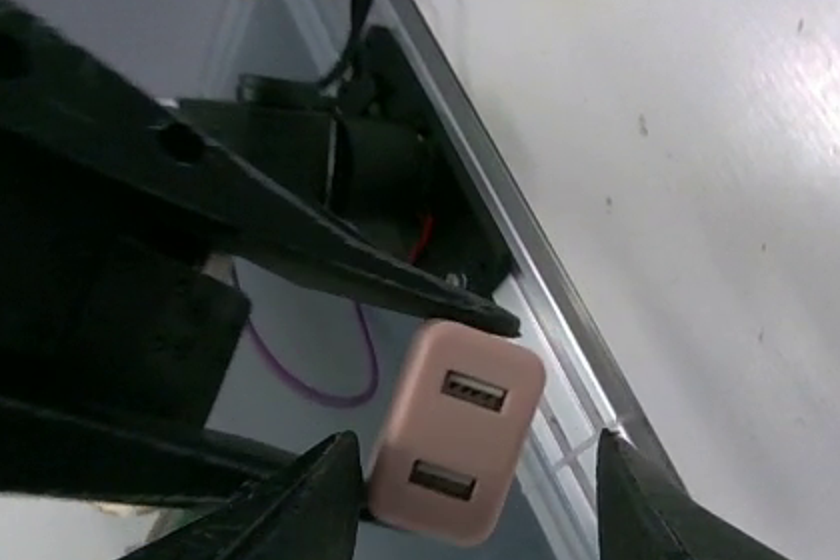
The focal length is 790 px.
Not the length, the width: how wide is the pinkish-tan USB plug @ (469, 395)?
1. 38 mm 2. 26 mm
2
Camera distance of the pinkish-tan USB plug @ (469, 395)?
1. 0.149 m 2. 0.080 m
1
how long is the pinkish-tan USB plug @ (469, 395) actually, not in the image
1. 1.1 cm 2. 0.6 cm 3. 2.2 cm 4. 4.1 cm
4
